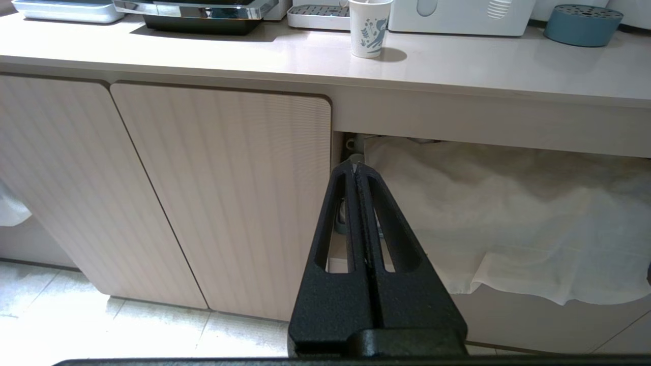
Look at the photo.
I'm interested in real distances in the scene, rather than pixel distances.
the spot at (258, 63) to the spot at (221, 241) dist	48.0 centimeters
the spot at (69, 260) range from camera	126.6 centimeters
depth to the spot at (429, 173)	83.0 centimeters
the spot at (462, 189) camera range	80.8 centimeters
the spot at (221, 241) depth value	85.6 centimeters
